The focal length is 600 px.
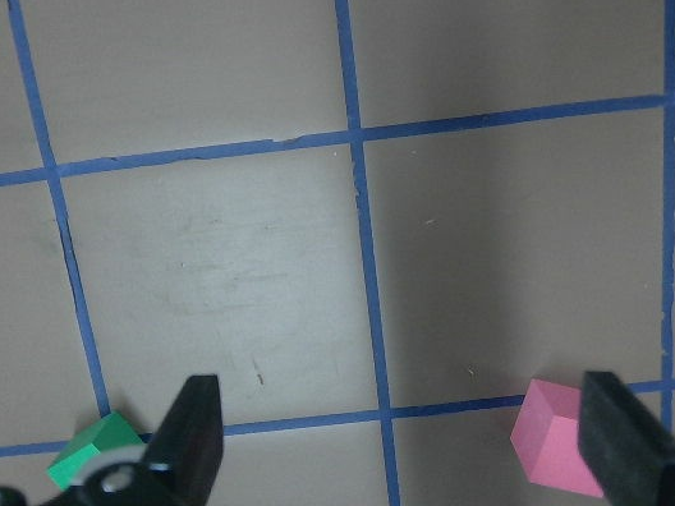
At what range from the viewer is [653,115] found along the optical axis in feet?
1.44

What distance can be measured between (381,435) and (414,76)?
11.71 inches

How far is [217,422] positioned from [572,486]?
1.276ft

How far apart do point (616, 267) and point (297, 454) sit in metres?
0.31

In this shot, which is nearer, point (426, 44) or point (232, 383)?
point (426, 44)

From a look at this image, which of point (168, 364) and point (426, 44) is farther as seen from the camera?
point (168, 364)

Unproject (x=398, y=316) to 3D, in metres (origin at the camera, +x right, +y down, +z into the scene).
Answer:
(0.049, 0.051, 0.487)

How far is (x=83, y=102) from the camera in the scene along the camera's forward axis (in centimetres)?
45.1

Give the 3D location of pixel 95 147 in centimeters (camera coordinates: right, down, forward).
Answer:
(-18.4, -8.0, 46.0)

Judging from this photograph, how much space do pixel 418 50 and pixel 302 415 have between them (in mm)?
311

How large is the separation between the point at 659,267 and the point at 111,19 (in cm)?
45.9

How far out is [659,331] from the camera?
0.48 m

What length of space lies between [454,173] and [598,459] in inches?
13.50

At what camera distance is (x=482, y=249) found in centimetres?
47.0

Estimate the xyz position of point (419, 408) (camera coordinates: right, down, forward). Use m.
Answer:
(0.070, 0.131, 0.507)

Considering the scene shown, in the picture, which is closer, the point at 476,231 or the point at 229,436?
the point at 476,231

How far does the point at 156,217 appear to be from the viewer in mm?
472

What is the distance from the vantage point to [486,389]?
0.50 m

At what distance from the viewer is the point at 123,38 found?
43.8 cm

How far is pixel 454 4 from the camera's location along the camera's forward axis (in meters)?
0.42

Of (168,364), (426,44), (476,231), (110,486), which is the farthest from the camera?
(168,364)

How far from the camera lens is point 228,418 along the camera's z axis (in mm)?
515

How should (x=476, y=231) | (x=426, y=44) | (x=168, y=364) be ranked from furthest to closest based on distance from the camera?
(x=168, y=364) > (x=476, y=231) > (x=426, y=44)
